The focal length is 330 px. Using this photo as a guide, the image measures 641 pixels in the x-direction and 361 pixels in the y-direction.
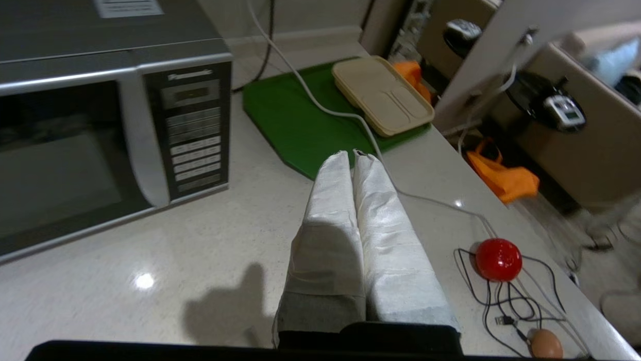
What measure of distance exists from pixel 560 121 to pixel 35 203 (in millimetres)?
1709

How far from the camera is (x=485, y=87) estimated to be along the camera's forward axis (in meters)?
1.56

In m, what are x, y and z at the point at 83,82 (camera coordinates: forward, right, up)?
(0.296, -0.215, 0.089)

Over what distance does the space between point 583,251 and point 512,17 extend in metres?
1.32

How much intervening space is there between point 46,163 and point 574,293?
873mm

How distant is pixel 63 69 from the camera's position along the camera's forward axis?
0.29 metres

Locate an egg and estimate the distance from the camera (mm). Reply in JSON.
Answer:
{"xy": [546, 343], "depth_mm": 523}

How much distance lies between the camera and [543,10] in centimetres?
125.9

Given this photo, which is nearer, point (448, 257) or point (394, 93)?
point (448, 257)

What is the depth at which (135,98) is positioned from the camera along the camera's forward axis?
1.083ft

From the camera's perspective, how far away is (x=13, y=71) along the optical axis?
0.906 ft

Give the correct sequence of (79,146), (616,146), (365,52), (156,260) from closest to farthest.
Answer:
(79,146) < (156,260) < (365,52) < (616,146)

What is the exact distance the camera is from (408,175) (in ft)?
2.29

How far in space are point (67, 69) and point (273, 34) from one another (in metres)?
0.60

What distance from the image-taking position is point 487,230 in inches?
26.43

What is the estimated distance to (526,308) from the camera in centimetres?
59.8

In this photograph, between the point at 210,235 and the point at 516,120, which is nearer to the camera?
the point at 210,235

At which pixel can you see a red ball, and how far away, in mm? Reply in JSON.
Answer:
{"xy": [498, 259], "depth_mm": 567}

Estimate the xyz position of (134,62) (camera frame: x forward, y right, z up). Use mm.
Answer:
(312, -177, 113)

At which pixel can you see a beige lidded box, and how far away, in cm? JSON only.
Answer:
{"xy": [382, 93], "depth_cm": 78.7}
